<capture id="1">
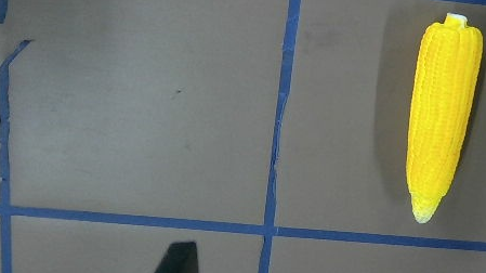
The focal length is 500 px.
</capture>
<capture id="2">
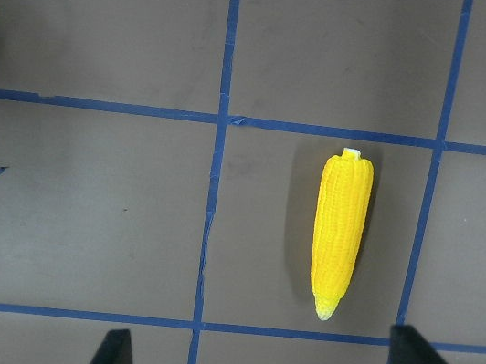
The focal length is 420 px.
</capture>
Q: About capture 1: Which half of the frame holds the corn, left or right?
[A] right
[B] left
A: A
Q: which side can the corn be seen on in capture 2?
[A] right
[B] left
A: A
